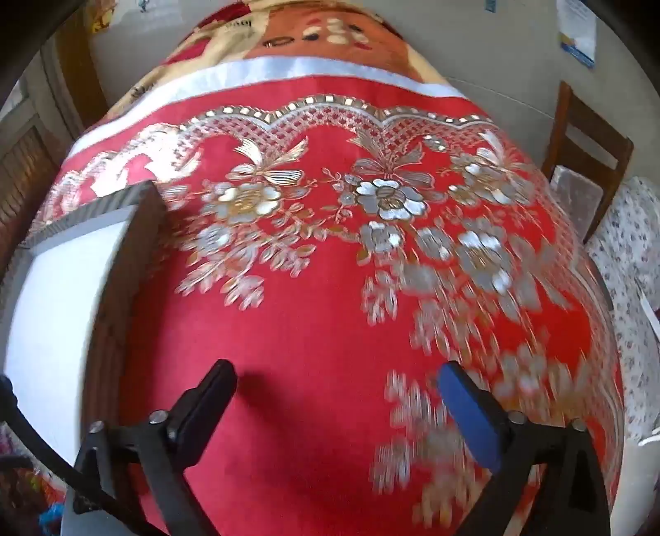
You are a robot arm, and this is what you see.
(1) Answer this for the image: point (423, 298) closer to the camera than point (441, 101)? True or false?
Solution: true
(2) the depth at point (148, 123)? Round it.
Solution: Roughly 20 centimetres.
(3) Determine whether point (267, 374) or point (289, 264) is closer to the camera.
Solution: That's point (267, 374).
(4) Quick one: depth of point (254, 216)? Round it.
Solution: 17 centimetres, roughly.
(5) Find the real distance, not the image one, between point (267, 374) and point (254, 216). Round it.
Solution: It's about 11 centimetres.
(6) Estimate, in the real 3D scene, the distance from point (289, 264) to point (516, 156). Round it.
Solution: Estimated: 26 centimetres.
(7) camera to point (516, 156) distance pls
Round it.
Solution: Somewhere near 19 centimetres.
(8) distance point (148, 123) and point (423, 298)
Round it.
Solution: Around 36 centimetres, point to point.
